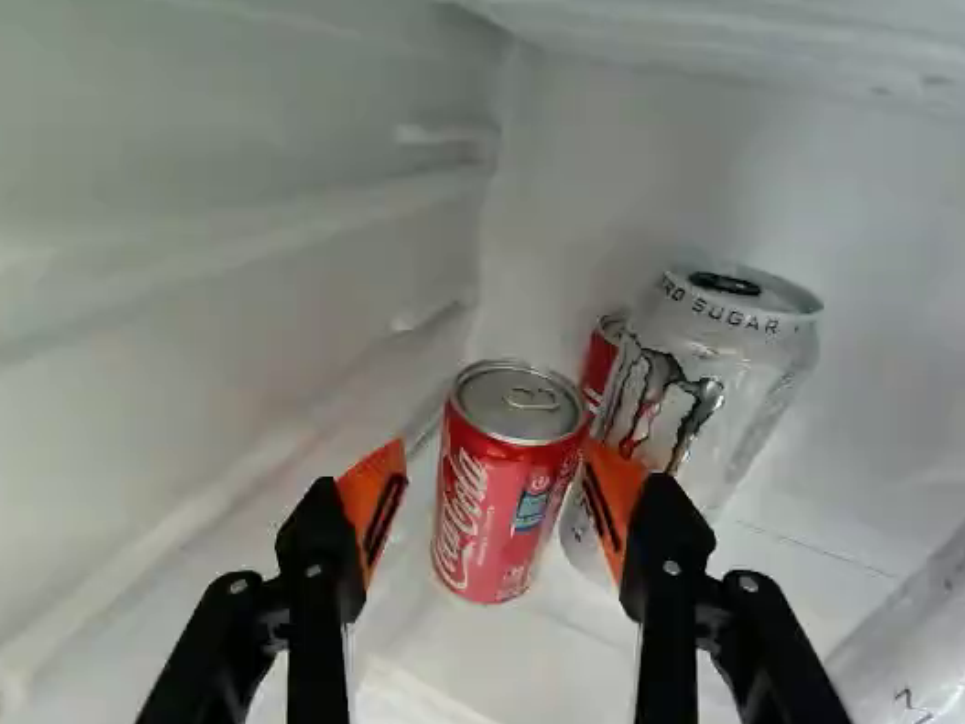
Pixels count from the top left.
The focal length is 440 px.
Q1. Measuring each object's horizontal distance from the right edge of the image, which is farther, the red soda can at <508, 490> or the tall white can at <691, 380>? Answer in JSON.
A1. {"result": "the red soda can"}

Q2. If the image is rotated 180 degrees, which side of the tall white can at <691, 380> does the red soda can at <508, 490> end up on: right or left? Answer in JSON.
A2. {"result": "right"}

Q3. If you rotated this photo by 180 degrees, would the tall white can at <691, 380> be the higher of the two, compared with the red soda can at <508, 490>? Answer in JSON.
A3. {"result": "no"}

